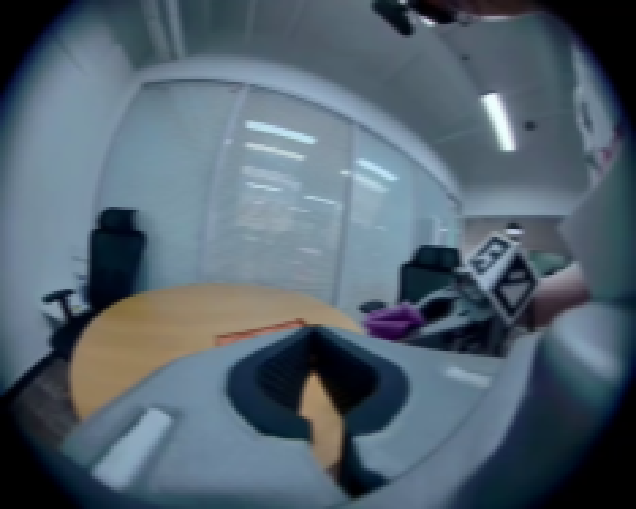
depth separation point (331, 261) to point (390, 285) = 35.5 centimeters
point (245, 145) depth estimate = 96.5 centimeters
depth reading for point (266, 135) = 101.6 centimeters
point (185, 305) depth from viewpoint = 50.4 centimeters
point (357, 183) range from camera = 138.4 centimeters
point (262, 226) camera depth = 109.1 centimeters
